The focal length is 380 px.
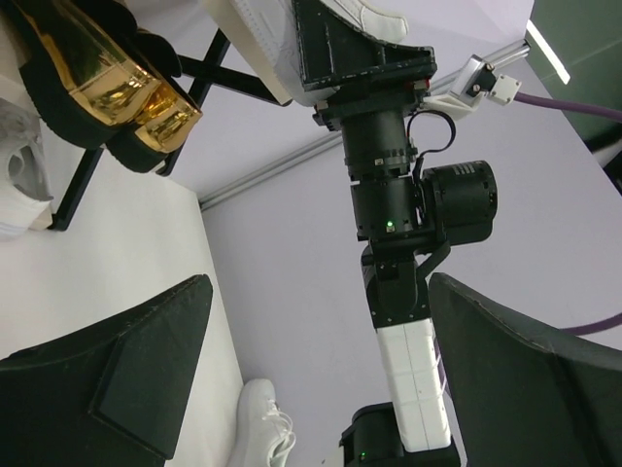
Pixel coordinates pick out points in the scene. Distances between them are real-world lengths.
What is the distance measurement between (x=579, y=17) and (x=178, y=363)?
152.0cm

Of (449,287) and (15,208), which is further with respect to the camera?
(15,208)

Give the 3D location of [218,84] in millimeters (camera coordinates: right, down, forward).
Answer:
(-135, -206, 521)

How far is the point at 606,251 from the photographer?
76.0 centimetres

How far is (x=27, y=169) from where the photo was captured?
46.9 cm

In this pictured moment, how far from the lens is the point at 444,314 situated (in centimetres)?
12.9

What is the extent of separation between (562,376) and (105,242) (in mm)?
741

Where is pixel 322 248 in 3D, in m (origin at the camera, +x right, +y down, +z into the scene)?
(0.016, 0.037, 0.979)

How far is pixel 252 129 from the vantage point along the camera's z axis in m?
0.910

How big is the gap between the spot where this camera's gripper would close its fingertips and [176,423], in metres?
0.068

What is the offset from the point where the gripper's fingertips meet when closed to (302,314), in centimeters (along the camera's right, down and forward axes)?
(-3.4, 18.3, 80.7)

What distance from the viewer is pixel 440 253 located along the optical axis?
0.327 metres

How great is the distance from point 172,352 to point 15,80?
1.201 feet

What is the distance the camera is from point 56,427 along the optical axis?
6.5cm

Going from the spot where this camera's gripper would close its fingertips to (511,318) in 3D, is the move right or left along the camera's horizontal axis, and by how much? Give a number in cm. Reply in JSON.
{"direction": "right", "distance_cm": 4.9}

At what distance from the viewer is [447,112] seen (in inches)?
13.12

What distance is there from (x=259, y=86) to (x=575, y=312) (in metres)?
0.739

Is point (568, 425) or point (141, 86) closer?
point (568, 425)

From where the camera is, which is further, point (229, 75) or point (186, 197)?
point (186, 197)

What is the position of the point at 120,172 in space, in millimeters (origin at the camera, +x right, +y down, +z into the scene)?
(-413, -129, 795)

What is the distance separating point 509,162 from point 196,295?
0.894 meters

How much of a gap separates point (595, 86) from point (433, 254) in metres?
1.753

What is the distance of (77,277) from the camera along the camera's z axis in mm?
590

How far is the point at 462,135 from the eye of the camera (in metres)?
0.913

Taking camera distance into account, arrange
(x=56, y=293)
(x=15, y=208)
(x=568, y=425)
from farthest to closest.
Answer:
(x=56, y=293) → (x=15, y=208) → (x=568, y=425)

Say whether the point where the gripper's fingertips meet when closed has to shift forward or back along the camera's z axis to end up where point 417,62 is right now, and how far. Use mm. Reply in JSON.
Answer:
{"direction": "forward", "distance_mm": 128}

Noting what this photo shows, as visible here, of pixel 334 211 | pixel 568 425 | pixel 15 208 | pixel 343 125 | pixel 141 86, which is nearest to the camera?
pixel 568 425
